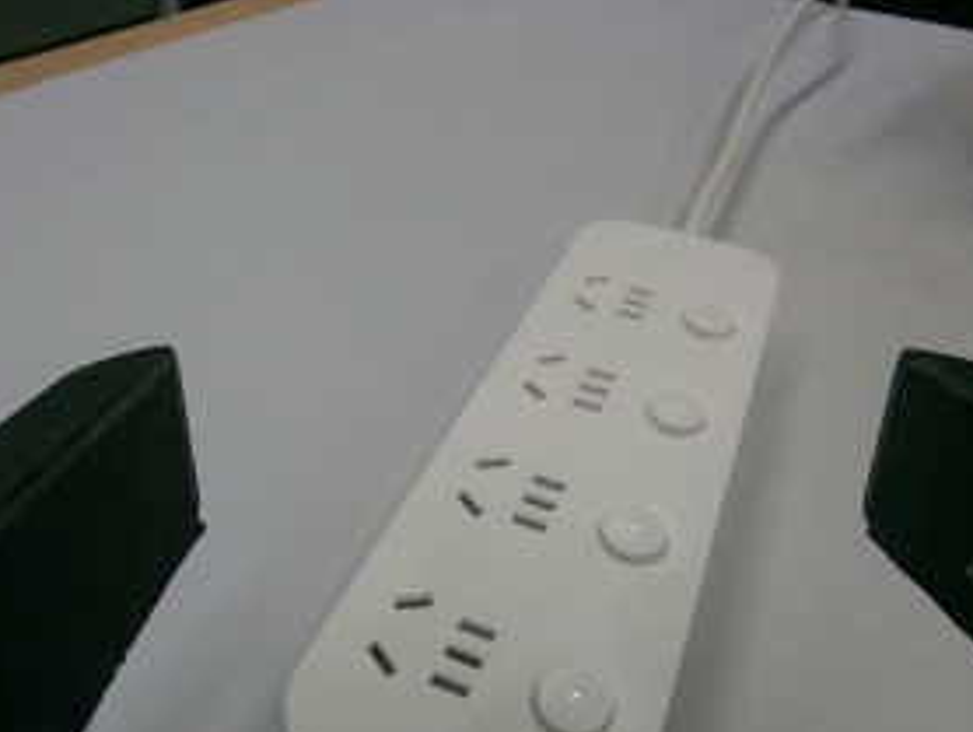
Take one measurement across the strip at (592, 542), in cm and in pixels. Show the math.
Physical span ≈ 6.7 cm
Edges: (409, 493), (700, 571)
Apparent span = √((700 - 409)² + (571 - 493)²) = 301 px
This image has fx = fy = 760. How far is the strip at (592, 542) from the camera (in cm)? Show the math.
Distance from the camera = focal length × physical span / apparent span = 760 × 6.7 / 301 = 16.9 cm
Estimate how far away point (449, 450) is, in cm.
18.8
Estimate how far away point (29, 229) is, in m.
0.320
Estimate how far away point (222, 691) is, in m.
0.175
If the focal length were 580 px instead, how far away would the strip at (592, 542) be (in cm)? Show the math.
Distance from the camera = focal length × physical span / apparent span = 580 × 6.7 / 301 = 12.9 cm
